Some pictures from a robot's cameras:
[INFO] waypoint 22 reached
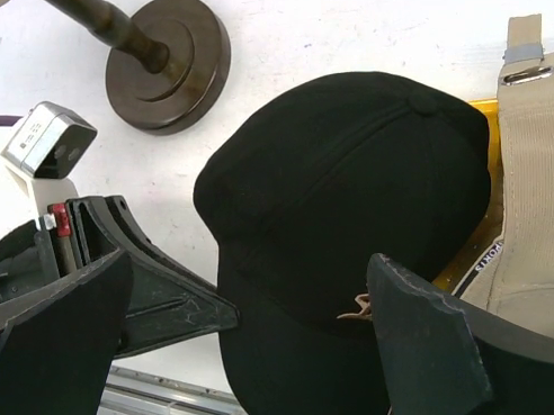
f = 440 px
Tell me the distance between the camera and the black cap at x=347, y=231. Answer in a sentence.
That's 0.261 metres.
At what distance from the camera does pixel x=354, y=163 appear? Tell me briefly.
0.253 metres, roughly.
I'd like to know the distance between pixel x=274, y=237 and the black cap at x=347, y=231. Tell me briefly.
Roughly 0.046 metres.
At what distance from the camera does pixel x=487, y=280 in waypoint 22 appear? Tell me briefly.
0.221 metres or so.
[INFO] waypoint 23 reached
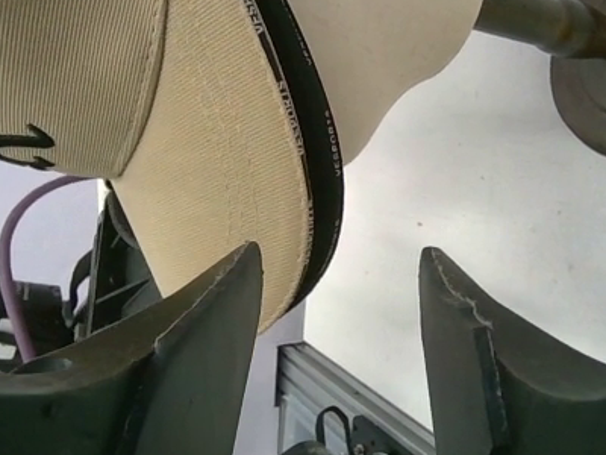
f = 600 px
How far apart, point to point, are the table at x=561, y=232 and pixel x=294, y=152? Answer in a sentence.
That's roughly 0.362 metres.
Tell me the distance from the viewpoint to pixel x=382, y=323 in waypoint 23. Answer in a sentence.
I'd say 0.702 metres.
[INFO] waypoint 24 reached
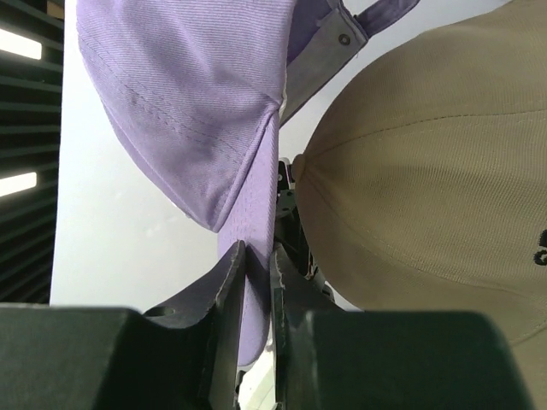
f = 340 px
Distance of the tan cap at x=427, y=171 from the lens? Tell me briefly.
0.146 metres, roughly.
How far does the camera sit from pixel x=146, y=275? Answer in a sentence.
I'd say 0.845 metres.
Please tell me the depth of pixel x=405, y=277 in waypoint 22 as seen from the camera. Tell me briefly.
About 0.118 metres.
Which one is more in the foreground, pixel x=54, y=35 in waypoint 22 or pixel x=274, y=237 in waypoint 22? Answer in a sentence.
The nearer one is pixel x=274, y=237 in waypoint 22.
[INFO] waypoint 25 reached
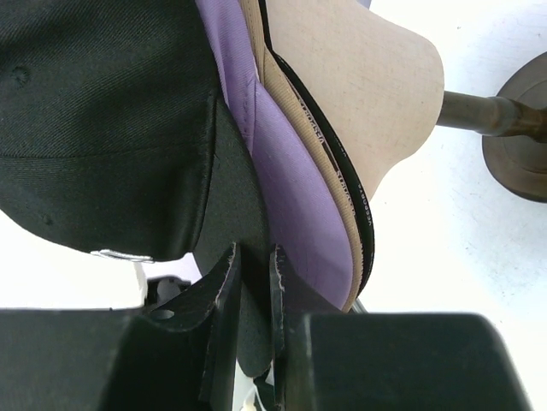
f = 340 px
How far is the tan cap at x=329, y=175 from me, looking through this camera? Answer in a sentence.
It's roughly 0.141 metres from the lens.
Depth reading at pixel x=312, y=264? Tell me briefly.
About 0.158 metres.
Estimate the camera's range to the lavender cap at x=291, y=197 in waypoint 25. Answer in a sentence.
The camera is 0.146 metres from the lavender cap at x=291, y=197 in waypoint 25.
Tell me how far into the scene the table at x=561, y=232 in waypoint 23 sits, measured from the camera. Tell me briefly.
0.464 metres.
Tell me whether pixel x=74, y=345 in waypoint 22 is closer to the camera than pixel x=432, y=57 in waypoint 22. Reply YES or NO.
YES.
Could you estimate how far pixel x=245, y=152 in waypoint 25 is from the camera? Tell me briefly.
About 0.134 metres from the camera.
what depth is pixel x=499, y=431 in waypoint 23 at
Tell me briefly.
About 0.065 metres.
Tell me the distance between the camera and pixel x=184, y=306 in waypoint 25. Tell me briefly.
Roughly 0.077 metres from the viewpoint.
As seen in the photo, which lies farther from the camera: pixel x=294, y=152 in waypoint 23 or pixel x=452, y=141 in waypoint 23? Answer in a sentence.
Pixel x=452, y=141 in waypoint 23 is deeper.
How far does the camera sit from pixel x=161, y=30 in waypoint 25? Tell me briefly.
About 0.122 metres.
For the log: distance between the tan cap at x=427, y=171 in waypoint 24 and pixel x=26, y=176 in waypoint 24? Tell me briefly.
Estimated: 2.948 metres.
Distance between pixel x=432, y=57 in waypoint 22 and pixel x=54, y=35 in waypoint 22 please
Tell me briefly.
About 0.484 metres.
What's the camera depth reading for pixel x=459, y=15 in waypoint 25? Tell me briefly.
0.447 metres.
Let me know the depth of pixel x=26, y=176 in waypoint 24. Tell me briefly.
Roughly 2.415 metres from the viewpoint.
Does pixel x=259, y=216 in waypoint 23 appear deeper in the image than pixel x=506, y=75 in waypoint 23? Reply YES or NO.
NO.
